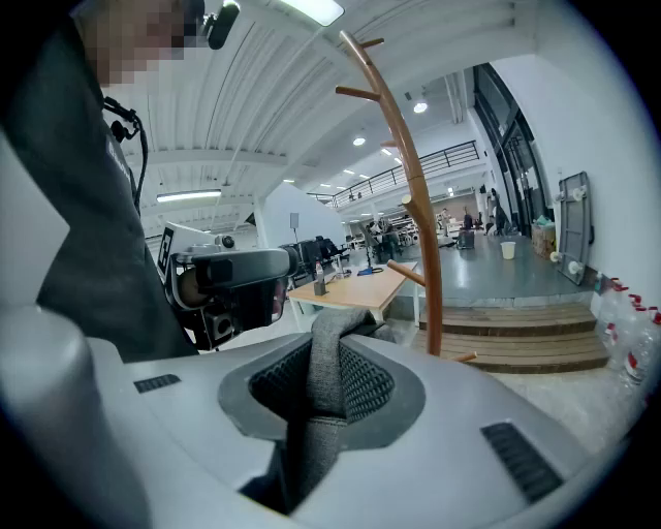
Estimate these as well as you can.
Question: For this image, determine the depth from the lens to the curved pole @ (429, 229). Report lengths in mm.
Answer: 244 mm or so.

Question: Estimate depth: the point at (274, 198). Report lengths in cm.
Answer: Looks like 378.5 cm.

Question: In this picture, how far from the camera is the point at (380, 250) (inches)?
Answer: I'd say 160.6 in.

